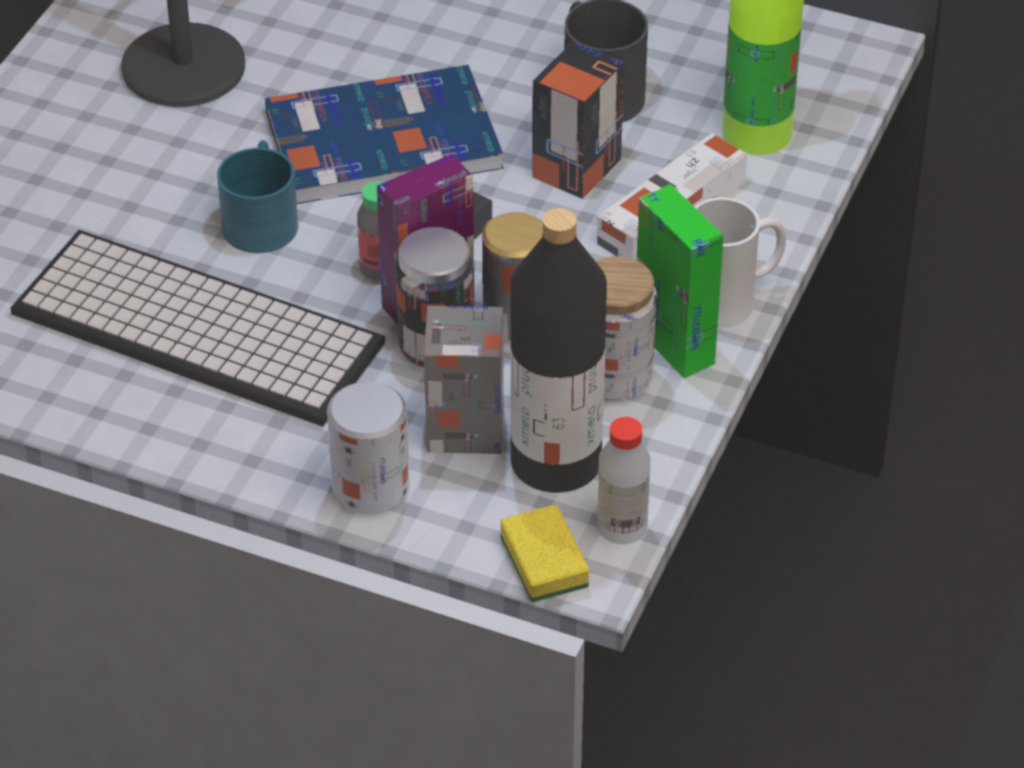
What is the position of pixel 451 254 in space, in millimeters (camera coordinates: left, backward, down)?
(58, -2888, -125)

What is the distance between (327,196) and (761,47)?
0.48 meters

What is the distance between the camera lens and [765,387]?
3.81 metres

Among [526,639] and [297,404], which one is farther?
[297,404]

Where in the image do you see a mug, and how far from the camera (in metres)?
(258, 199), 3.030 metres

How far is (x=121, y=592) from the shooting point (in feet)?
8.97

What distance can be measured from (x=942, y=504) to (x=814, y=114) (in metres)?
0.76

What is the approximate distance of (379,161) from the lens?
3.15 metres

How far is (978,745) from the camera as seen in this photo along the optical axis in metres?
3.54

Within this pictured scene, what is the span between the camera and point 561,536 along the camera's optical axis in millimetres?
2773

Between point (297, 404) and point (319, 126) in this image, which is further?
point (319, 126)

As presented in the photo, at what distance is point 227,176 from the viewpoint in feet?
10.12

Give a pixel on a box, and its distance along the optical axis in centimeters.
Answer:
[681, 277], 287.0 centimeters

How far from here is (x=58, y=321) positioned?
9.816 ft

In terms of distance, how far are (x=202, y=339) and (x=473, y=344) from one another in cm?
32.1

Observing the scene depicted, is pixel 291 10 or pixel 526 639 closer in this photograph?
pixel 526 639

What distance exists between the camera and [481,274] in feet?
10.04

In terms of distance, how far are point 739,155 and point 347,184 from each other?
41.1cm

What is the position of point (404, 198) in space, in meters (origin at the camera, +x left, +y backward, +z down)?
(0.104, -2.893, -0.179)
